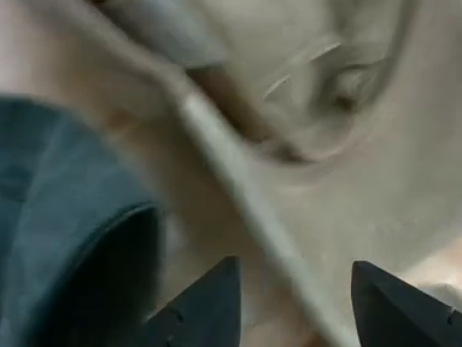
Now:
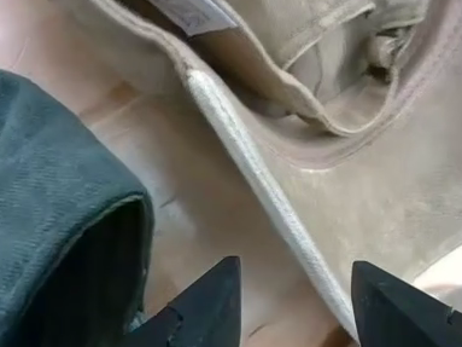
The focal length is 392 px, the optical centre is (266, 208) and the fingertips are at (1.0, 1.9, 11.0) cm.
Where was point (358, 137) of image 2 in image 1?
[331, 159]
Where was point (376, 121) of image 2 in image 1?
[346, 146]
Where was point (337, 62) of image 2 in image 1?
[307, 95]
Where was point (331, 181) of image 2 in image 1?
[308, 198]
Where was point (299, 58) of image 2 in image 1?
[273, 92]
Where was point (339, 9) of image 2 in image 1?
[306, 49]
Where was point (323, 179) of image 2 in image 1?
[302, 196]
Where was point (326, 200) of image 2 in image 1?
[305, 215]
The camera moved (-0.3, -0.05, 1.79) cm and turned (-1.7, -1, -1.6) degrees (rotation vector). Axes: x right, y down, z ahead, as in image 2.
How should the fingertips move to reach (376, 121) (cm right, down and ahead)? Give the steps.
Same point in image 1: (346, 146)
Lens distortion: small, but the point shifts too little to triangulate reliably
Depth ≈ 17.7 cm
Right of the camera = (x − centre x) × depth ÷ focal length = (376 − 266) × 17.7 ÷ 392 = 5.0 cm
Down from the camera = (y − centre y) × depth ÷ focal length = (121 − 208) × 17.7 ÷ 392 = -3.9 cm
From the fingertips = (right, down, depth) − fingertips = (5.0, -3.9, 17.7) − (1.0, 1.9, 11.0) = (4.0, -5.8, 6.7) cm
Between the fingers? no
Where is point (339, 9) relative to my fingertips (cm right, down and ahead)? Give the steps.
Same point in image 1: (306, 49)
Lens distortion: too large to triangulate
Depth ≈ 15.5 cm
Right of the camera = (x − centre x) × depth ÷ focal length = (339 − 266) × 15.5 ÷ 392 = 2.9 cm
Down from the camera = (y − centre y) × depth ÷ focal length = (9 − 208) × 15.5 ÷ 392 = -7.9 cm
From the fingertips = (right, down, depth) − fingertips = (2.9, -7.9, 15.5) − (1.0, 1.9, 11.0) = (1.9, -9.8, 4.5) cm
Between the fingers? no
